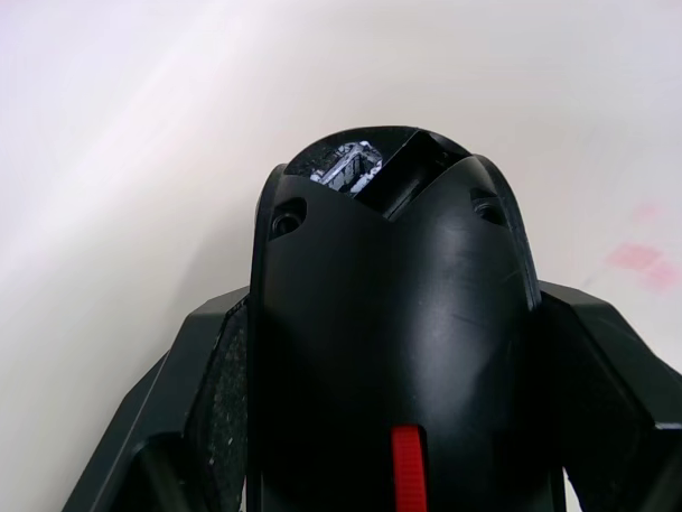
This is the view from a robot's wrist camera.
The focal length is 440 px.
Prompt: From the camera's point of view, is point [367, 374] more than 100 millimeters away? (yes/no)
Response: No

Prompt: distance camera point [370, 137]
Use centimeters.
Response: The camera is 11.0 centimeters from point [370, 137].

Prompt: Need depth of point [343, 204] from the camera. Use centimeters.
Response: Depth: 9.1 centimeters.

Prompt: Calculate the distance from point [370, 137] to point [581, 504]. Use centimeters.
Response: Roughly 8.6 centimeters.

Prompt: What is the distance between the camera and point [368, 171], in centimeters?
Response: It's 10.4 centimeters away.

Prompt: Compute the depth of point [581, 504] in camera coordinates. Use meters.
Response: Point [581, 504] sits about 0.070 meters away.

